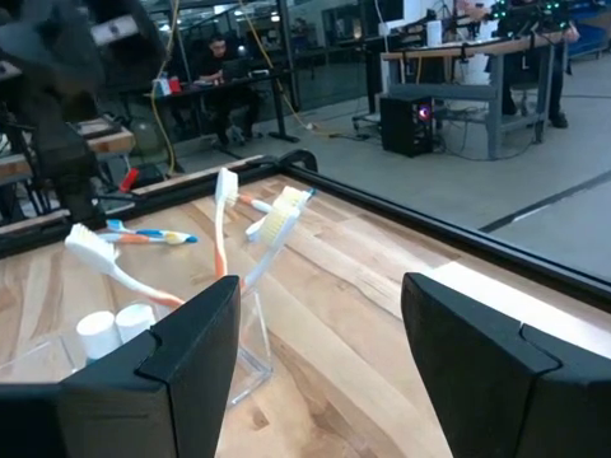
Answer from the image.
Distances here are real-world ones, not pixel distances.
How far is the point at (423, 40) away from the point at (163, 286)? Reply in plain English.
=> Straight line: 3.71 m.
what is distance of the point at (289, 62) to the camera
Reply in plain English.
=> That's 4.49 m.
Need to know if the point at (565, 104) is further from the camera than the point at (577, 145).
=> Yes.
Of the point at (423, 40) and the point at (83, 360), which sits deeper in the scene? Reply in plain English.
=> The point at (423, 40) lies farther out.
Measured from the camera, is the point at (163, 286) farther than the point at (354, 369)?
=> Yes.
